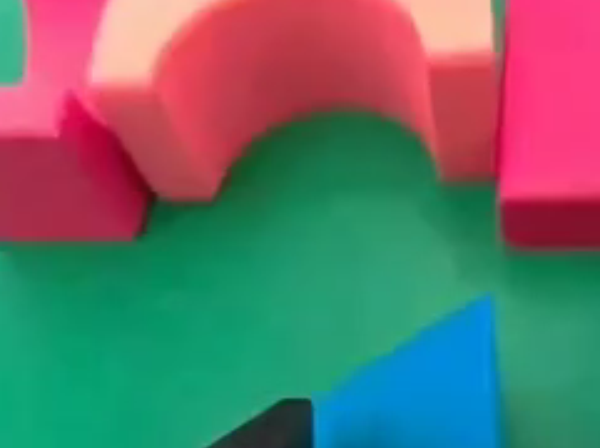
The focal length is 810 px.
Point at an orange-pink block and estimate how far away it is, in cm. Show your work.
Pixel: (265, 31)
Edge pixels: (87, 78), (494, 48)
Span in the image = √((494 − 87)² + (78 − 48)²) = 408 px
True span ≈ 6.0 cm
Distance = focal length × true span / span in the image = 810 × 6.0 / 408 = 11.9 cm
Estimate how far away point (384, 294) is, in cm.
13.1
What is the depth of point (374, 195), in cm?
14.1
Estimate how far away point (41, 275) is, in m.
0.142
